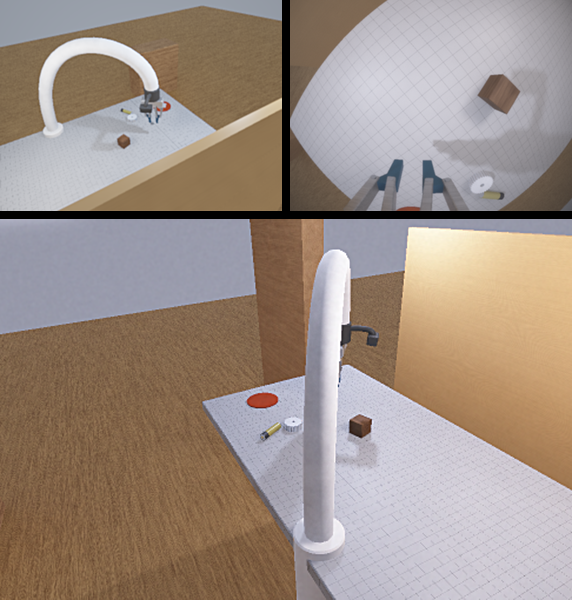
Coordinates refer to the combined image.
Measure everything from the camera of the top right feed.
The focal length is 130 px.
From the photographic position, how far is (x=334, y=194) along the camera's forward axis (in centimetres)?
102.6

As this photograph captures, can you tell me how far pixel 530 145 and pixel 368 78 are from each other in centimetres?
33.6

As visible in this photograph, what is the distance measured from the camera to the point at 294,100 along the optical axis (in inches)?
32.40

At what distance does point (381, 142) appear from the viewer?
205 millimetres

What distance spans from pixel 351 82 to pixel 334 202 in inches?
73.13

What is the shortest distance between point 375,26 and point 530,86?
0.946 ft

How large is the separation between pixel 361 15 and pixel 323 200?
6.896 feet

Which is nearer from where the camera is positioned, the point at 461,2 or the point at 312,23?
the point at 461,2

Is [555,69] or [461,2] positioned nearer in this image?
[461,2]

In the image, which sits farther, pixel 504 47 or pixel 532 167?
pixel 532 167

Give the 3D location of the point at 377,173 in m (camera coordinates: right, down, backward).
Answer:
(-0.100, 0.129, -0.216)

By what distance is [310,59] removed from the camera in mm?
358

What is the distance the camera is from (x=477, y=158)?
0.219m

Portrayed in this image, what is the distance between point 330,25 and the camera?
1.027ft

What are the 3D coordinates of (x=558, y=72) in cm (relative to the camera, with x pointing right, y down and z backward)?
(28.6, -7.2, -20.0)

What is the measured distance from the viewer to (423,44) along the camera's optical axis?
0.598ft

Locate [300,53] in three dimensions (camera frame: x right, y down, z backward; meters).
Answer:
(-0.455, -0.184, -0.285)

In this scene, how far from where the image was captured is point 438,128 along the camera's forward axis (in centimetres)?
20.5

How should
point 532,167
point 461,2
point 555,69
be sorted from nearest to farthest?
point 461,2 → point 555,69 → point 532,167

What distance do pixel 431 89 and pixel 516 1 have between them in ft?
0.822

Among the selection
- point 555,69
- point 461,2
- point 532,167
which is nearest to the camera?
point 461,2

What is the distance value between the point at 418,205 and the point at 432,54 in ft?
0.976

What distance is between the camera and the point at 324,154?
0.676 feet
